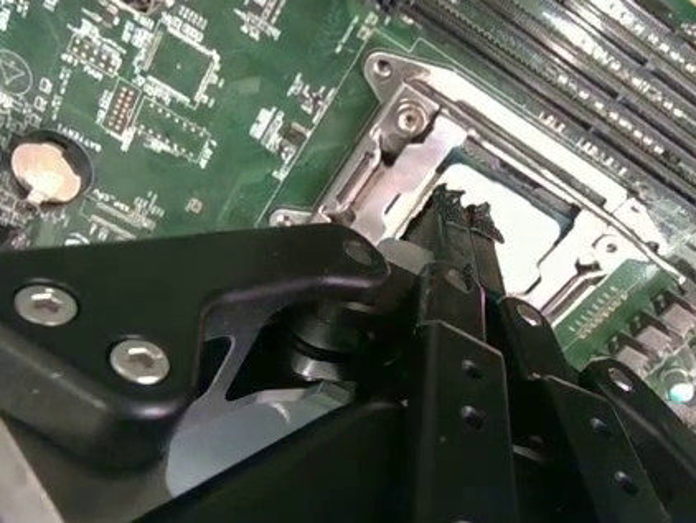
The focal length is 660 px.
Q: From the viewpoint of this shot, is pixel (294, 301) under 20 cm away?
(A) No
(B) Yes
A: B
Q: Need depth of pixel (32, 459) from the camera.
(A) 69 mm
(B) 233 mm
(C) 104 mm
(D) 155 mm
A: A
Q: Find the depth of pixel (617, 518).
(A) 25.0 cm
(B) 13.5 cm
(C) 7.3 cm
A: C
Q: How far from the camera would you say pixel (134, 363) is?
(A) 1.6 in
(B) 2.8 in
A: B
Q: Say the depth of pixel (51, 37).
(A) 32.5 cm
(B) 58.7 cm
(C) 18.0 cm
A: C
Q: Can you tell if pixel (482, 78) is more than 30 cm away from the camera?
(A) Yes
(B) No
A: B
